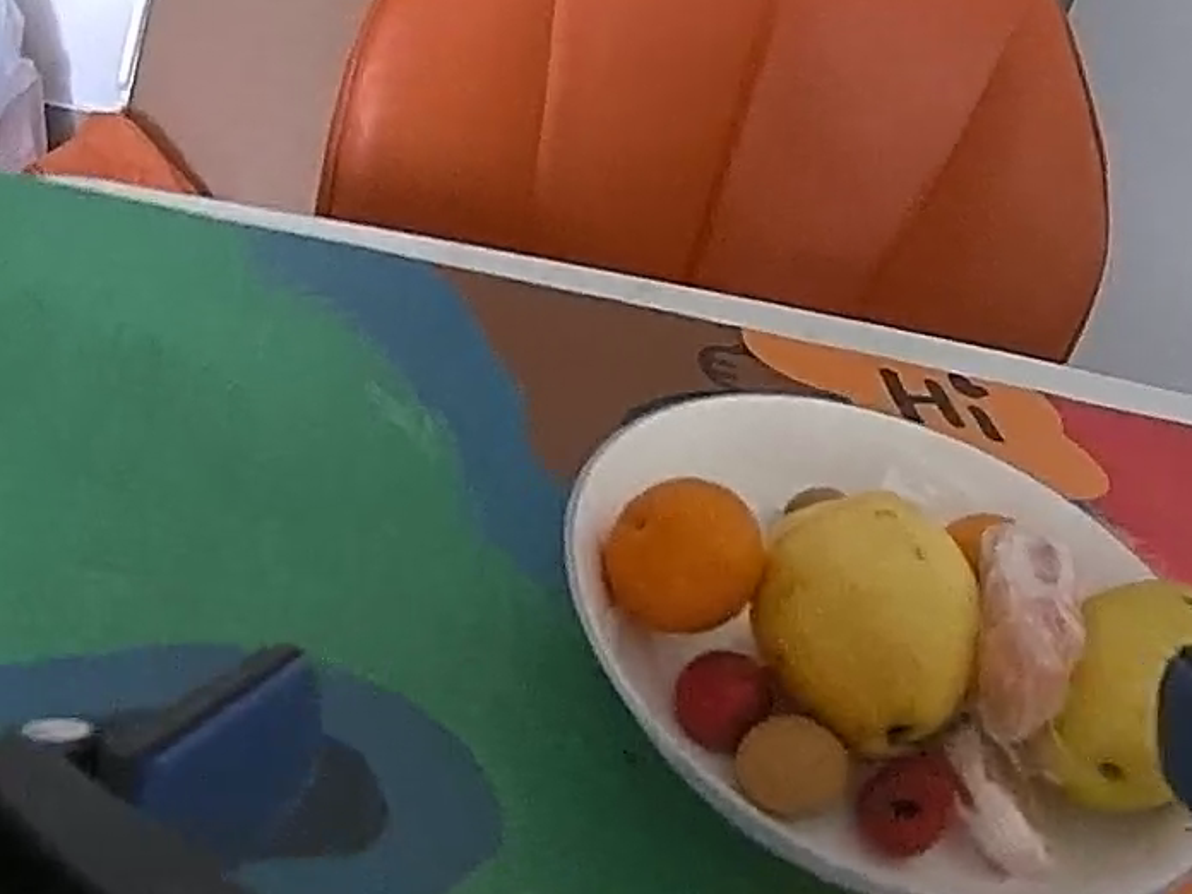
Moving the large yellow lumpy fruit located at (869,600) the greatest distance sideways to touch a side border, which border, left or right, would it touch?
Left.
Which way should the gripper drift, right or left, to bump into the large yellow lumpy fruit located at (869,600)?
Right.
